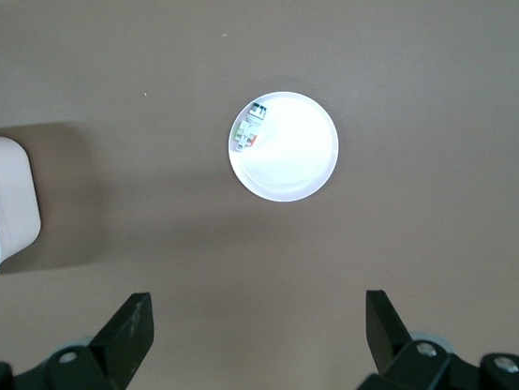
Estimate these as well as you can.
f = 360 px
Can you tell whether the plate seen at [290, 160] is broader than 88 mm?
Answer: yes
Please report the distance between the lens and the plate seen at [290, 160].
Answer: roughly 62.3 cm
